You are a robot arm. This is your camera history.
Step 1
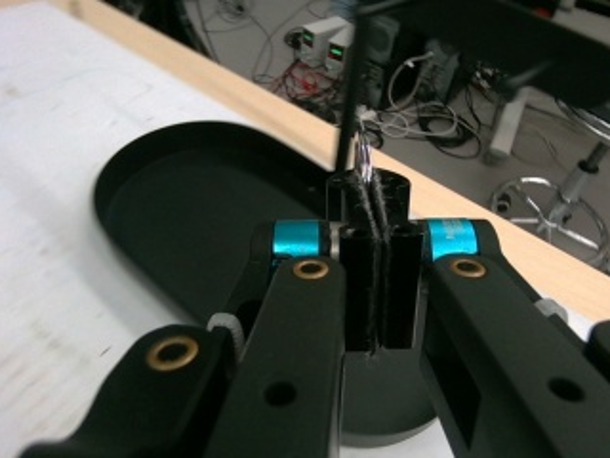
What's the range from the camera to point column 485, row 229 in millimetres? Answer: 89 mm
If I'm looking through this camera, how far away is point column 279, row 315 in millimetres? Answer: 65 mm
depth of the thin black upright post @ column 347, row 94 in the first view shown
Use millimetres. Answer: 249 mm
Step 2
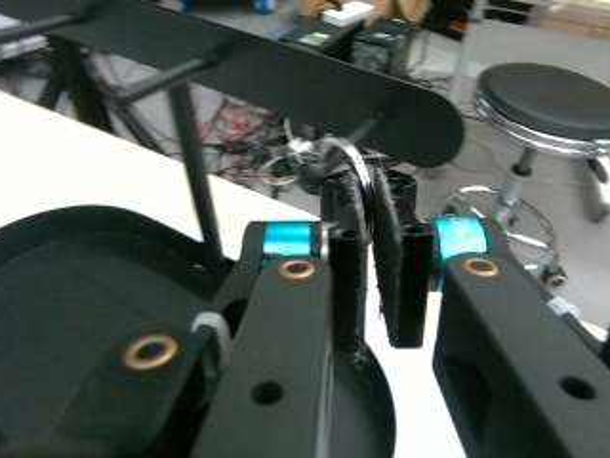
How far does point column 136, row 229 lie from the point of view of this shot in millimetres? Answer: 314 mm
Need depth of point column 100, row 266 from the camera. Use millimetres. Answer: 309 mm
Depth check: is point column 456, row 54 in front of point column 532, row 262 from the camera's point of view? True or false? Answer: false
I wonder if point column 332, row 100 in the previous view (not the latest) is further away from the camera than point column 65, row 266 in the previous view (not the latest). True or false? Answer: true
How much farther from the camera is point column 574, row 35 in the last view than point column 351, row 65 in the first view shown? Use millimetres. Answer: 1151 mm
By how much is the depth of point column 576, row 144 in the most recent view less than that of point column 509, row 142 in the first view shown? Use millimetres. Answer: 723 mm
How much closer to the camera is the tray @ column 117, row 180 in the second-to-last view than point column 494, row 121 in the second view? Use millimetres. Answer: 478 mm
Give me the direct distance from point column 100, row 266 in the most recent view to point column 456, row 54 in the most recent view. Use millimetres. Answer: 2334 mm
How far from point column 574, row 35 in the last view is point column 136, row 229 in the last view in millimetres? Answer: 1662 mm
